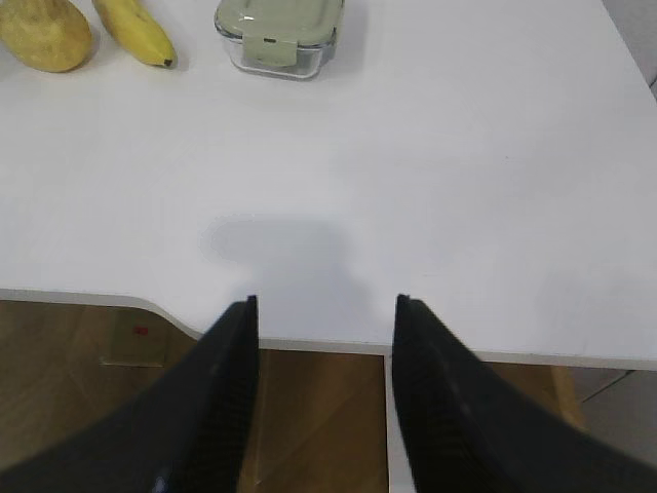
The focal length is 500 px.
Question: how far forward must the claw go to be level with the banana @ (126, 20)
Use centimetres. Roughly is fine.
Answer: Roughly 38 centimetres.

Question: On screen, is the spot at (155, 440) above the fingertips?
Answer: No.

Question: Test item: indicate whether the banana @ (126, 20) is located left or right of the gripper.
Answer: Left.

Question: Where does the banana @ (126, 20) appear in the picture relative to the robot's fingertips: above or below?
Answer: Above.

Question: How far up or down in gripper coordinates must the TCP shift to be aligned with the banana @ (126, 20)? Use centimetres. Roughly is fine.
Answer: 5 centimetres up.

